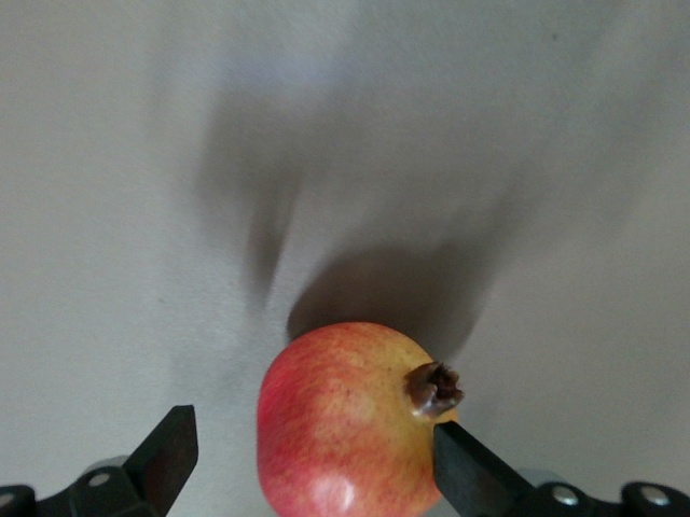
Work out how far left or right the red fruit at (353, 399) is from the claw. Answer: 1.2cm to the right
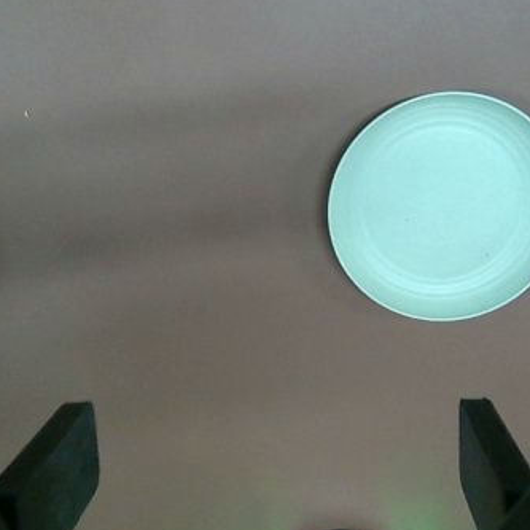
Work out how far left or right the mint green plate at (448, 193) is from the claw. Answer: 13.7cm to the right
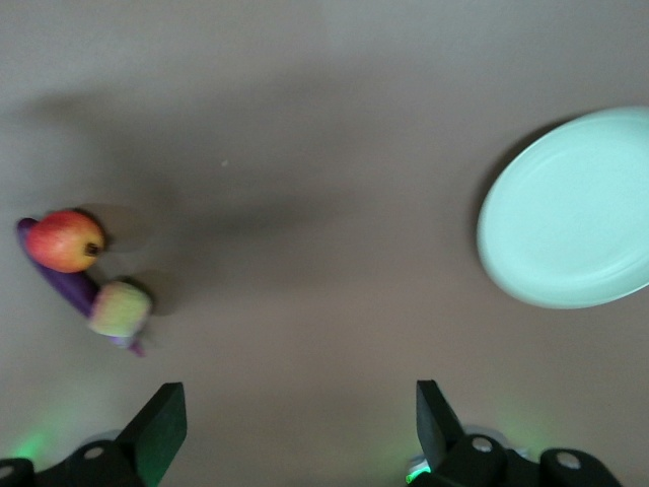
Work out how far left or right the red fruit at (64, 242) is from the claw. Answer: 30.1cm to the left
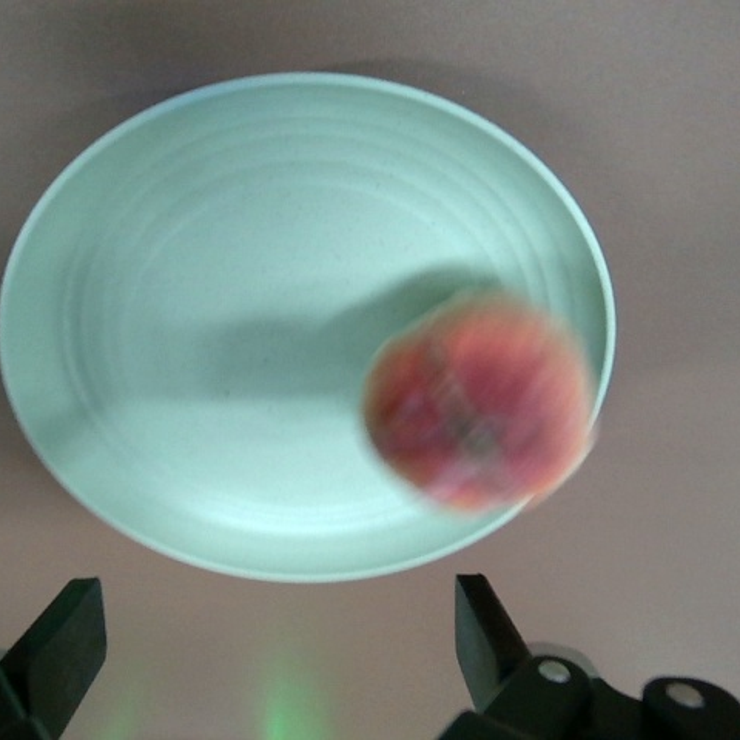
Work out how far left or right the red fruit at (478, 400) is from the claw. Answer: 6.6cm to the right
